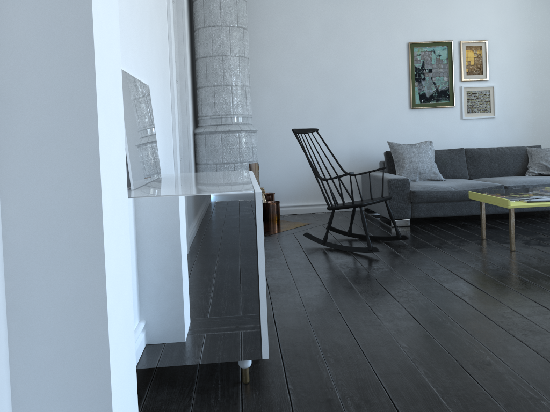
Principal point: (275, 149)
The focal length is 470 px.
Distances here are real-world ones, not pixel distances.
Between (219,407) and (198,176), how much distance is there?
4339 millimetres

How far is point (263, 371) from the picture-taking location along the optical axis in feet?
6.16

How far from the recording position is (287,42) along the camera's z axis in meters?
5.68

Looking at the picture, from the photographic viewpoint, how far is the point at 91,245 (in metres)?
0.97

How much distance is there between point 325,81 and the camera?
5.72 metres

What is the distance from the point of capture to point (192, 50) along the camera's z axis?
17.7ft

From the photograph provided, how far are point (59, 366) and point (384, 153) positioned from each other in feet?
15.8

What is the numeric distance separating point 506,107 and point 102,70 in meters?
5.88

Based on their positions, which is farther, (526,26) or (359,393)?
(526,26)

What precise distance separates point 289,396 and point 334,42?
461cm

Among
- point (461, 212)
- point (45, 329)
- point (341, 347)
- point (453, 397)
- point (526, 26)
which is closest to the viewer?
point (45, 329)

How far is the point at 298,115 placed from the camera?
5705 millimetres

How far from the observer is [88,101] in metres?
0.96

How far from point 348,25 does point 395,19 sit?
1.90ft

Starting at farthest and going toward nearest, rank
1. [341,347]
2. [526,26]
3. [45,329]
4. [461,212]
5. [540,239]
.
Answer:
[526,26] > [461,212] > [540,239] > [341,347] > [45,329]

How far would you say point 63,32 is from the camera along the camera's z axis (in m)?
0.96

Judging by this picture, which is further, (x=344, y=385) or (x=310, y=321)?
(x=310, y=321)

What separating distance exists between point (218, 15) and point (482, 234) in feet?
10.9

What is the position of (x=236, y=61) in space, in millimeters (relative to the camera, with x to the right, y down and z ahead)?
(-410, -944, 5052)

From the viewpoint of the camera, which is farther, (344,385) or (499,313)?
(499,313)

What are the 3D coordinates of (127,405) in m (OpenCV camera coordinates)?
(-0.34, 0.59, 1.10)

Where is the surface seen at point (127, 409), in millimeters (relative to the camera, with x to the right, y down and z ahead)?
(-342, 602, 1094)

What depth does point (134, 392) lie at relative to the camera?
1.17m
